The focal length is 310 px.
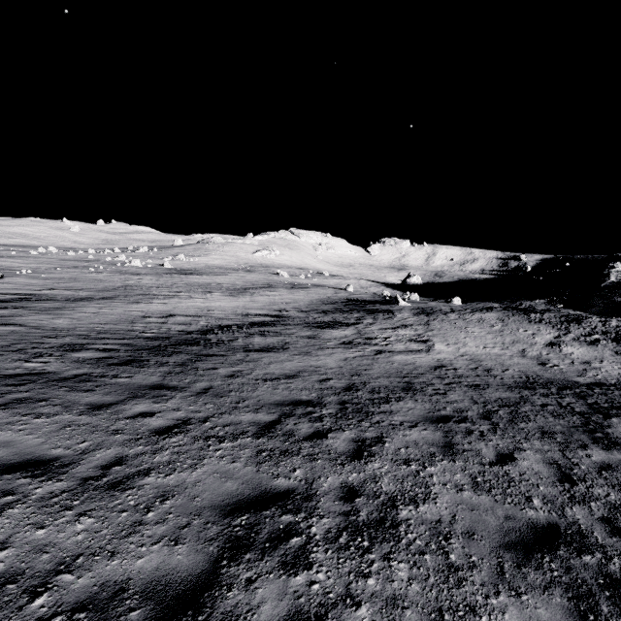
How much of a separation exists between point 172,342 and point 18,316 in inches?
382

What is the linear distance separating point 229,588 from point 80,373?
30.4 feet

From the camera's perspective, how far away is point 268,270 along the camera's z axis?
78.8 meters

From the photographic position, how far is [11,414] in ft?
22.2

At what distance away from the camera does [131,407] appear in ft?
25.3

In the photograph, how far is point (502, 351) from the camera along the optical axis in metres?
18.8

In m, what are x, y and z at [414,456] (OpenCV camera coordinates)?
(2.19, 3.06, 6.51)

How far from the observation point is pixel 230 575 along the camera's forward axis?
3.54 m

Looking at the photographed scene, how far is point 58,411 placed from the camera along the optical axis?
23.3 ft

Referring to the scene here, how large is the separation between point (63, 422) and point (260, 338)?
11228 millimetres

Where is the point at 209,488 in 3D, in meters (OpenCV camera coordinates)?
(-1.63, 2.86, 5.00)

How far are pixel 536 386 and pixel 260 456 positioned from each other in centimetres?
1222

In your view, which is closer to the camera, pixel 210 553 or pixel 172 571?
pixel 172 571

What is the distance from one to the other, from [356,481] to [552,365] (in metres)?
16.4

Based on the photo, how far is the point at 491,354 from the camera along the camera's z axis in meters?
18.3

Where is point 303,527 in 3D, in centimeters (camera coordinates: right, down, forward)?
(-10, 303, 434)

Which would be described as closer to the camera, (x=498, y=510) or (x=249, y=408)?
(x=498, y=510)

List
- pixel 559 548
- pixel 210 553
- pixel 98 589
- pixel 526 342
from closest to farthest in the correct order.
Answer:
pixel 98 589
pixel 210 553
pixel 559 548
pixel 526 342

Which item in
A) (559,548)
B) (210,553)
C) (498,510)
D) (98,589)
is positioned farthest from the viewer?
(498,510)

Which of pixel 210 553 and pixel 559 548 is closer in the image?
pixel 210 553

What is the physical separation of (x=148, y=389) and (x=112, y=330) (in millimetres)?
9344

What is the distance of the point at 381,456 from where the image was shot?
21.0ft

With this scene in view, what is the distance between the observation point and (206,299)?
1201 inches
